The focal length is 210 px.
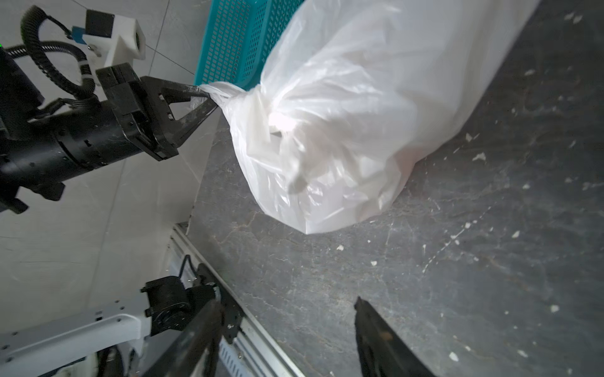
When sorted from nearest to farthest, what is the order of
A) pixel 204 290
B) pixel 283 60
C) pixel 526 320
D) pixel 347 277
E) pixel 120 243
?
pixel 283 60 < pixel 526 320 < pixel 347 277 < pixel 204 290 < pixel 120 243

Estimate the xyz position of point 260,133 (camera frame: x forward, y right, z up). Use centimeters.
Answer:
(13.4, -1.9, 3.2)

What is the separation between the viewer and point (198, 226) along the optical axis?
2.021 ft

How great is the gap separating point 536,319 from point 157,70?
811mm

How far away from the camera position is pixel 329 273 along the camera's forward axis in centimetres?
33.2

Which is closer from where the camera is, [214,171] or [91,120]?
[91,120]

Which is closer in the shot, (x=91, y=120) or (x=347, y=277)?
(x=91, y=120)

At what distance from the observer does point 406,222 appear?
10.75 inches

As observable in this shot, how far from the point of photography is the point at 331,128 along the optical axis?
106 millimetres

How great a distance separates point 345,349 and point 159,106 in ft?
1.22

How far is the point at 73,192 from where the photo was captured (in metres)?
0.52

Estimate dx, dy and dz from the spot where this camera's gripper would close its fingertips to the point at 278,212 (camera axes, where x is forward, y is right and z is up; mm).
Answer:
(58, -10, 34)

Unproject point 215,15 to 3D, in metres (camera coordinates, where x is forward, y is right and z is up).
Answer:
(0.538, -0.190, 0.411)

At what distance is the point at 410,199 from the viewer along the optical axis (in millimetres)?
273

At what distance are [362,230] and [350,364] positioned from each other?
171mm

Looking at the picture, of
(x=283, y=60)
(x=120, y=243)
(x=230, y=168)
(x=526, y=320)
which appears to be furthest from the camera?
(x=120, y=243)

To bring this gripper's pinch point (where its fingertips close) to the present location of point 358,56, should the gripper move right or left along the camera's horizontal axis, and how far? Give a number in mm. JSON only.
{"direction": "right", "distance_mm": 31}

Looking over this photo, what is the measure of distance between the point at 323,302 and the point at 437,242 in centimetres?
18.2

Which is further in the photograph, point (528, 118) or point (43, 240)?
point (43, 240)

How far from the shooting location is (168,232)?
2.311ft

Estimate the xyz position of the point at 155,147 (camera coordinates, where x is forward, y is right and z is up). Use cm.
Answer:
(22.8, -14.5, 4.2)

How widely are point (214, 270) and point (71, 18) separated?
1.968ft

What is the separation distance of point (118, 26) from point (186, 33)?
464 mm

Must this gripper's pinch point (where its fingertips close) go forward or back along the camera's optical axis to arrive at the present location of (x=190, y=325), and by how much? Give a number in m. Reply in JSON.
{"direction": "back", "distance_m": 0.017}

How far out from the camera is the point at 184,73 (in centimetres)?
61.7

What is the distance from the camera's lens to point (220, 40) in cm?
55.1

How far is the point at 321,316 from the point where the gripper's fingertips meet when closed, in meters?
0.27
